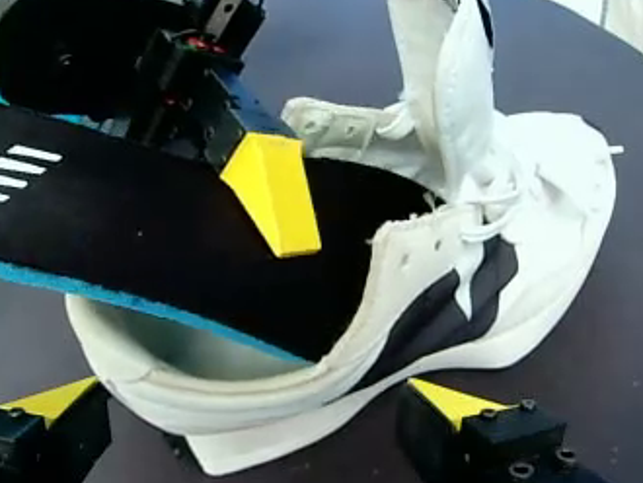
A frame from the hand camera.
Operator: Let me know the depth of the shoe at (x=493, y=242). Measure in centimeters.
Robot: 15.5
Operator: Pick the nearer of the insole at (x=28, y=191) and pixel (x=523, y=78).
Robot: insole at (x=28, y=191)
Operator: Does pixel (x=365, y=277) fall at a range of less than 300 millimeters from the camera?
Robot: Yes
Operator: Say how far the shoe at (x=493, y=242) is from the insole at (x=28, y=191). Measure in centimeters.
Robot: 15.9
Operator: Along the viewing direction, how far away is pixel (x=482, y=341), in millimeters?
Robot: 170
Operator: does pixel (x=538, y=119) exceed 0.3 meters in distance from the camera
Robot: No
